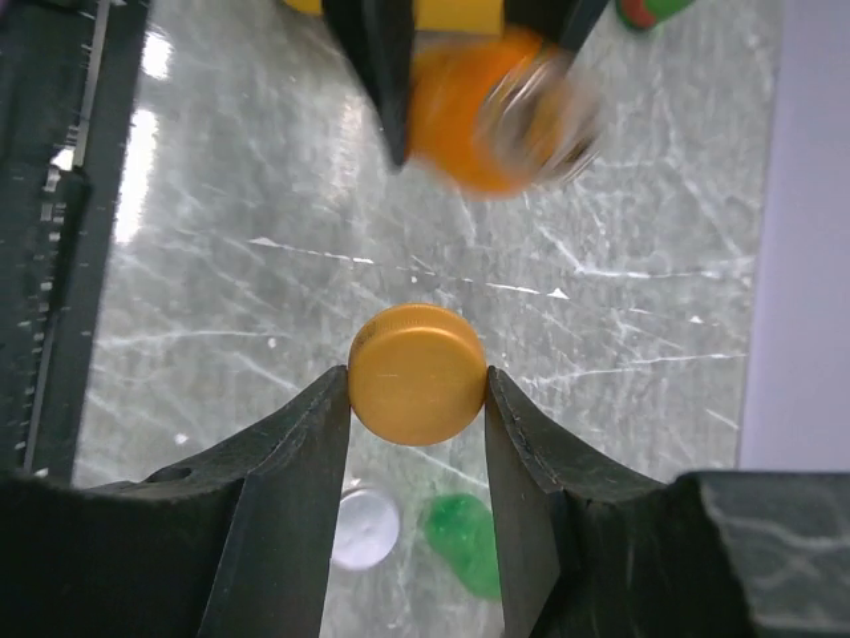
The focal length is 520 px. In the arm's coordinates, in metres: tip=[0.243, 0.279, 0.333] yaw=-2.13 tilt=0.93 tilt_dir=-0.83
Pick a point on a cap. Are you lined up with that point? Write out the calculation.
Cap: at (417, 374)
Going straight down, the gripper lands at: (416, 380)
Offset right in the picture ≈ -0.002 m
Offset up in the picture ≈ 0.002 m
Picture right, in the arm's axes = (cos(yaw), sin(yaw)) = (cos(-2.13), sin(-2.13)) = (-0.531, -0.848)
Picture up, in the arm's axes = (-sin(yaw), cos(yaw)) = (0.848, -0.531)
Move = offset right · picture right + offset up · picture up = -0.002 · (-0.531, -0.848) + 0.002 · (0.848, -0.531) = (0.003, 0.001) m
New position = tip + move = (0.243, 0.279) + (0.003, 0.001) = (0.246, 0.280) m
Distance to move = √(0.003² + 0.001²) = 0.003 m
Lined up (within 0.02 m)? 0.003 < 0.02, so yes
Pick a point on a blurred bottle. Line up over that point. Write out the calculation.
Blurred bottle: at (498, 114)
Going straight down, the gripper lands at: (416, 380)
Offset right in the picture ≈ 0.036 m
Offset up in the picture ≈ 0.087 m
Picture right, in the arm's axes = (cos(yaw), sin(yaw)) = (cos(-2.13), sin(-2.13)) = (-0.531, -0.848)
Picture up, in the arm's axes = (-sin(yaw), cos(yaw)) = (0.848, -0.531)
Move = offset right · picture right + offset up · picture up = 0.036 · (-0.531, -0.848) + 0.087 · (0.848, -0.531) = (0.055, -0.077) m
New position = tip + move = (0.243, 0.279) + (0.055, -0.077) = (0.298, 0.202) m
Distance to move = √(0.055² + (-0.077)²) = 0.095 m
Lined up before moving (within 0.02 m)? 0.095 ≥ 0.02, so no
